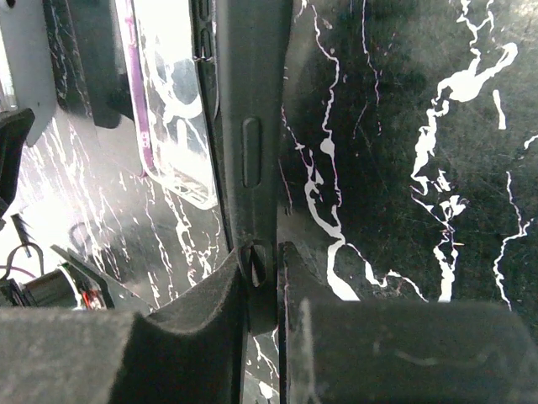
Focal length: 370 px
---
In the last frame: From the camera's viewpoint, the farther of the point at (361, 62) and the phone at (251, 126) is the point at (361, 62).
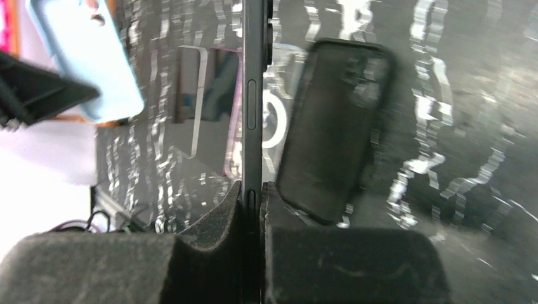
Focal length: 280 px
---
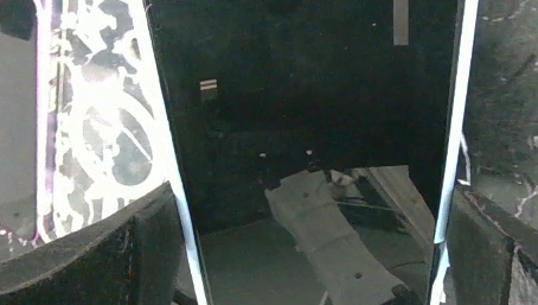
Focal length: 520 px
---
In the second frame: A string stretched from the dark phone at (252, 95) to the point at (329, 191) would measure 0.16 metres.
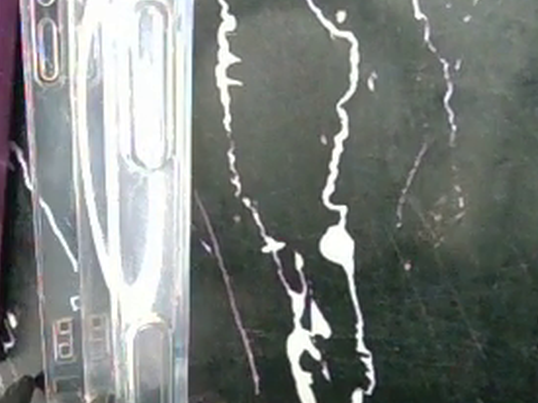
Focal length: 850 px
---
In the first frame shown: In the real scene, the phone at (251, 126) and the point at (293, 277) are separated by 0.04 metres, point to point.
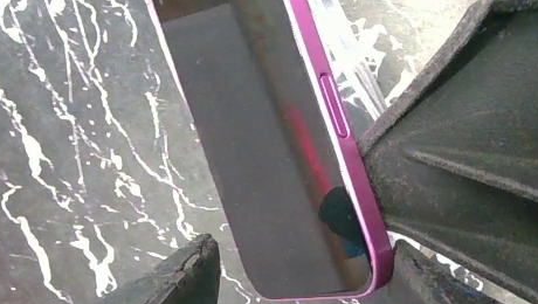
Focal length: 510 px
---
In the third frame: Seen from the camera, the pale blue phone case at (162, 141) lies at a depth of 0.13 metres.
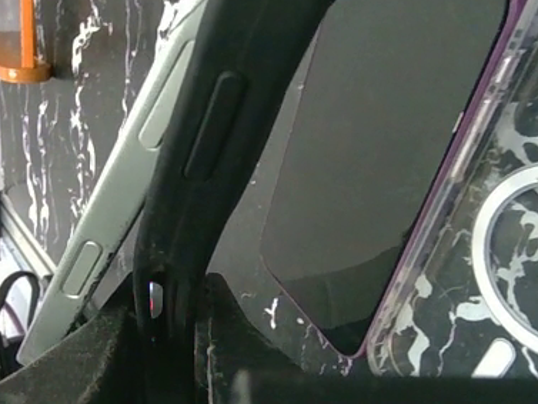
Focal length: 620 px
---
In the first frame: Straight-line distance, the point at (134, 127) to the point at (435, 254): 0.21 metres.
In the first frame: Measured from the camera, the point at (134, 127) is 0.25 metres away.
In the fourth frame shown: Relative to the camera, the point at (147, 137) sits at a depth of 0.14 metres.
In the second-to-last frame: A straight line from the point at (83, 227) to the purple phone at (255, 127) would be 0.23 metres long.
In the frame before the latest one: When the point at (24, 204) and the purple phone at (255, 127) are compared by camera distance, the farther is the point at (24, 204).
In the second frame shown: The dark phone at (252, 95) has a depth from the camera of 0.10 metres.
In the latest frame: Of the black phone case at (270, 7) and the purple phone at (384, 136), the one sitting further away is the purple phone.
